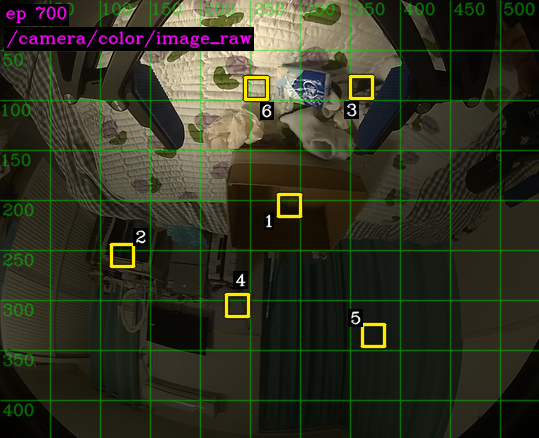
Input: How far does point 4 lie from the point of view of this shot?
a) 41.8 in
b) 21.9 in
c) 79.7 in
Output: c) 79.7 in
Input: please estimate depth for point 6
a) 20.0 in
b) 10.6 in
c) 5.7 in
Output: b) 10.6 in
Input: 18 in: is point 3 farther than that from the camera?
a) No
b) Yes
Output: a) No
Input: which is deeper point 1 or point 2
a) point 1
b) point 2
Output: b) point 2
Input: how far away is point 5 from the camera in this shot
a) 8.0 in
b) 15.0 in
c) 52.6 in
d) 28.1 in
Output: c) 52.6 in
